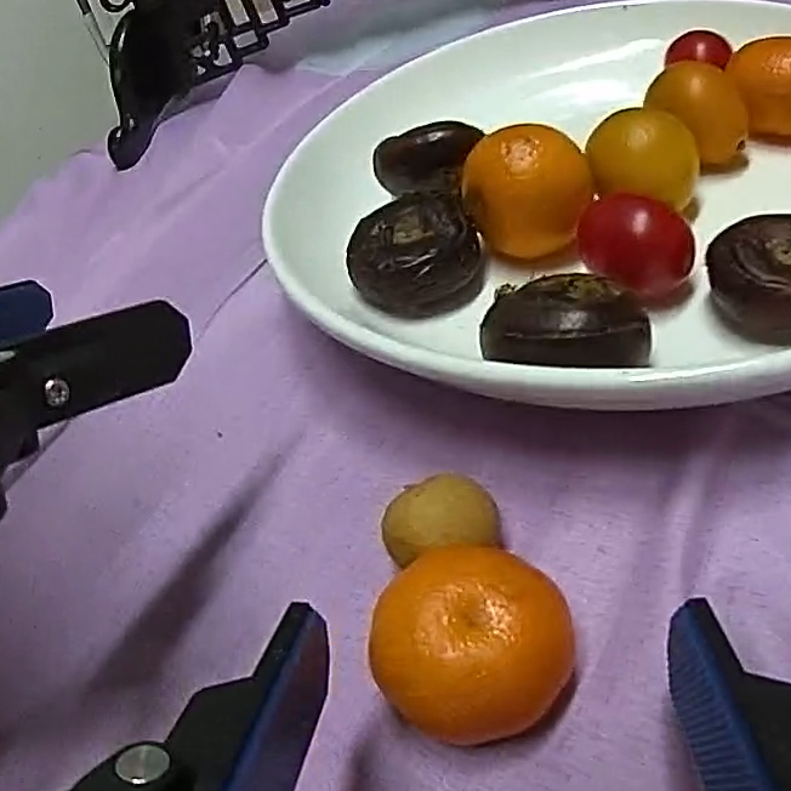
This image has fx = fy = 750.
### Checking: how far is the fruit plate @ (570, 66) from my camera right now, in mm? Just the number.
311

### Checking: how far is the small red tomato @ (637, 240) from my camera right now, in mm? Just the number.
188

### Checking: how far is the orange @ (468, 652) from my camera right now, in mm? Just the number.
125

